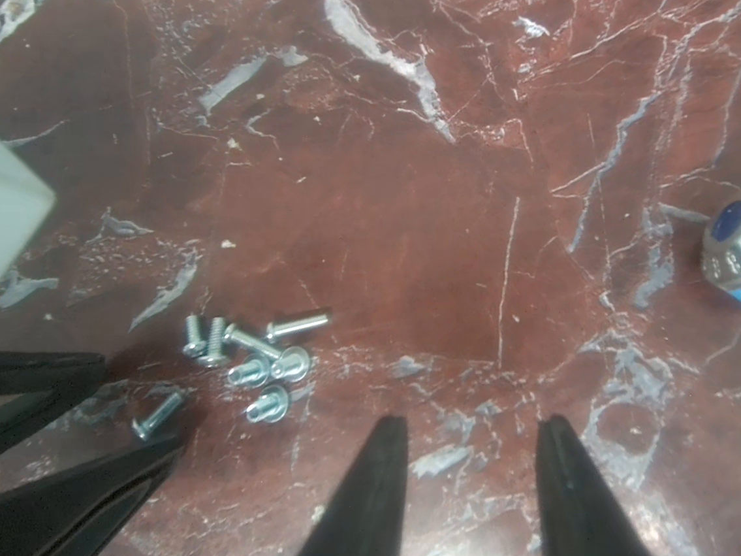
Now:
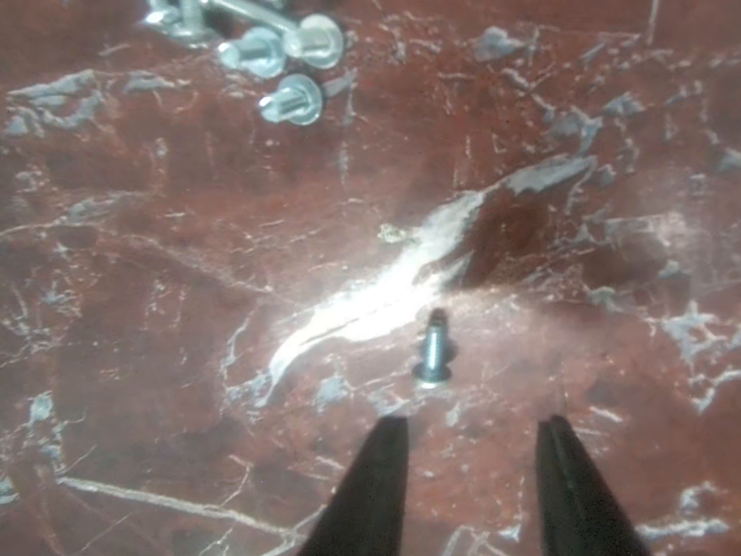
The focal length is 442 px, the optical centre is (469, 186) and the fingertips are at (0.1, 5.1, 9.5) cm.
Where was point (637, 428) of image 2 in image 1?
out of view
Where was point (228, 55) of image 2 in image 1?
[232, 374]
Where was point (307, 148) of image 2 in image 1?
[270, 439]
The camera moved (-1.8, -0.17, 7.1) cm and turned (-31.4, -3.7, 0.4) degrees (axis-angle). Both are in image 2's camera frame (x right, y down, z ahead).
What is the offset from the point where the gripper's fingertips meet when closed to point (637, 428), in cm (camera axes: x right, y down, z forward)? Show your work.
In image 1: out of view, so can't triangulate
Depth by eye ~ 13.2 cm
Right of the camera ~ 5.0 cm
Down from the camera ~ 6.7 cm
From the fingertips = (right, down, depth) - fingertips = (5.0, 6.7, 13.2) - (0.1, 5.1, 9.5) = (4.9, 1.6, 3.7) cm
Would the fingertips close on that exact spot? no
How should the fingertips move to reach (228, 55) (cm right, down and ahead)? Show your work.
In image 1: (232, 374)
Lens distortion: small, but non-square pixels can throw off triangulation
Depth by eye ~ 9.7 cm
Right of the camera ~ -5.3 cm
Down from the camera ~ -2.7 cm
From the fingertips = (right, down, depth) - fingertips = (-5.3, -2.7, 9.7) - (0.1, 5.1, 9.5) = (-5.4, -7.8, 0.2) cm
Would the fingertips close on that exact spot? no
